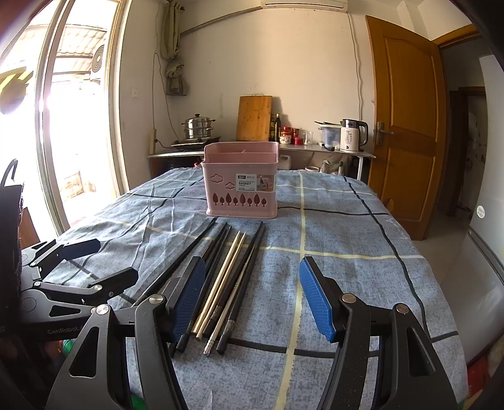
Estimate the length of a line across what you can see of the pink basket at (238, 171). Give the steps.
Physical size ≈ 13.8 cm
Opposite edges: (204, 180), (275, 180)
Apparent size = 275 - 204 = 71 px
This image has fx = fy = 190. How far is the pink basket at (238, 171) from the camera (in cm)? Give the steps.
Distance = focal length · physical size / apparent size = 190 · 13.8 / 71 = 36.9 cm
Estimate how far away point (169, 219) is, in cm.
37.9
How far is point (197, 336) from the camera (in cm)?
15.5
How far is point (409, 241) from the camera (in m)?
0.266
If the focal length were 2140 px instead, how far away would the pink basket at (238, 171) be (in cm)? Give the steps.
Distance = focal length · physical size / apparent size = 2140 · 13.8 / 71 = 415.9 cm
